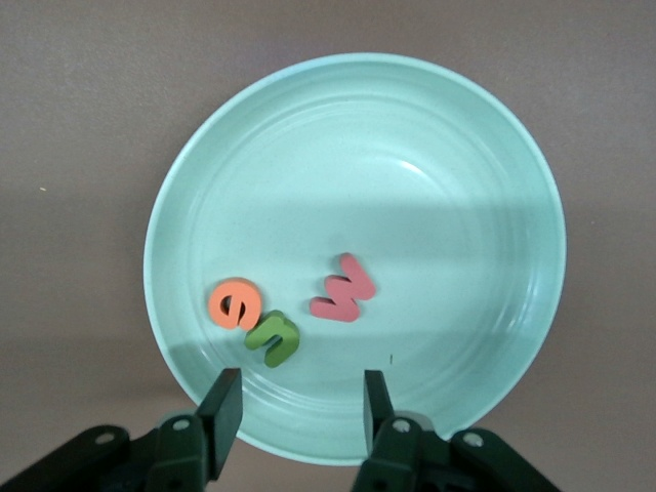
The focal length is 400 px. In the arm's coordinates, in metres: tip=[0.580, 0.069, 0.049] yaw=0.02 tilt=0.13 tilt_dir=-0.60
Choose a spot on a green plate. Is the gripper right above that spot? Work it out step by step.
Green plate: at (410, 155)
Spot straight below the gripper: (299, 346)
Offset right in the picture ~ 0.056 m
Offset up in the picture ~ 0.097 m
Picture right, in the arm's axes = (cos(yaw), sin(yaw)) = (cos(0.02), sin(0.02)) = (1.000, 0.020)
Picture up, in the arm's axes = (-sin(yaw), cos(yaw)) = (-0.020, 1.000)
Move = offset right * picture right + offset up * picture up = 0.056 * (1.000, 0.020) + 0.097 * (-0.020, 1.000) = (0.054, 0.098) m
Target = tip + move = (0.580, 0.069) + (0.054, 0.098) = (0.634, 0.167) m
Distance to move = sqrt(0.054**2 + 0.098**2) = 0.112 m
Lined up (within 0.02 m)? 0.112 >= 0.02, so no
